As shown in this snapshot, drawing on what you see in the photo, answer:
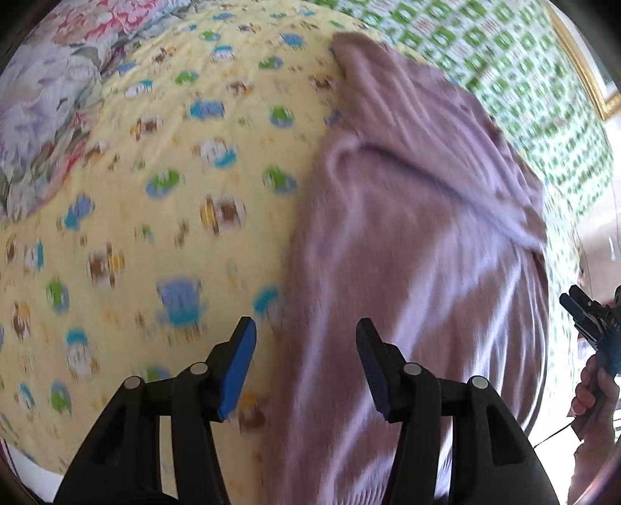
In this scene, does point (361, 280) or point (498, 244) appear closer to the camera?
point (361, 280)

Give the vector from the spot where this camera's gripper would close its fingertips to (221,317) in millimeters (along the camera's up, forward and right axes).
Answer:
(2, 4, -50)

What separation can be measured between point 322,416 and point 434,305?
0.129m

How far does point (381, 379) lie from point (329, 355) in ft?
0.242

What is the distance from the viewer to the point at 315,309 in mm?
151

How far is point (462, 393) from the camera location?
0.065 m

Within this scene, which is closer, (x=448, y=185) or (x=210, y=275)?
(x=210, y=275)

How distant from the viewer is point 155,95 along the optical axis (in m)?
0.155

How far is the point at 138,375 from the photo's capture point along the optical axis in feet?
0.343

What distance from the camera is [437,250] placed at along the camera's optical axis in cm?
19.6

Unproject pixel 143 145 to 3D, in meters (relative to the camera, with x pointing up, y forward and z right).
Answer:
(0.093, 0.143, -0.130)

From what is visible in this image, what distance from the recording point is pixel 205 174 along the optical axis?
6.12 inches

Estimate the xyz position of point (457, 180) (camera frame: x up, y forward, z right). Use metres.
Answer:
(0.096, 0.229, 0.178)

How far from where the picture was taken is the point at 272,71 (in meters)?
0.198

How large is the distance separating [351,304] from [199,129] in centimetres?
18.3

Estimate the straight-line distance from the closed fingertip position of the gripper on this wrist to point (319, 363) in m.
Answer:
0.034

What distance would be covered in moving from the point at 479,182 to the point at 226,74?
1.085 ft

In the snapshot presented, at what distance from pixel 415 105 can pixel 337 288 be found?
0.238 m

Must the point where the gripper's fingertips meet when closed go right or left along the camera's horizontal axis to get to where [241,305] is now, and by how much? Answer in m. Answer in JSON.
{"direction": "left", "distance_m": 0.039}

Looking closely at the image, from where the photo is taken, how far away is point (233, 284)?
0.143 metres

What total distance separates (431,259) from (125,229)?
24.0 cm

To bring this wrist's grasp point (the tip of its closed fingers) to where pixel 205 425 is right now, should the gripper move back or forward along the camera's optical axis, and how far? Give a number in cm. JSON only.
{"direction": "back", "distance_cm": 7.7}

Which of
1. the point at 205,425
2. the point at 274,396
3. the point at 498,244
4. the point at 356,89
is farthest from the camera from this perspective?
the point at 498,244

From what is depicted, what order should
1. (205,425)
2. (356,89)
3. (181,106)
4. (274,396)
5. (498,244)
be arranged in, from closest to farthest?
1. (205,425)
2. (274,396)
3. (181,106)
4. (356,89)
5. (498,244)

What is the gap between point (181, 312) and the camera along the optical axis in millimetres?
127

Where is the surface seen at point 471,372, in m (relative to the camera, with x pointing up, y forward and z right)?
(-0.109, 0.177, 0.165)
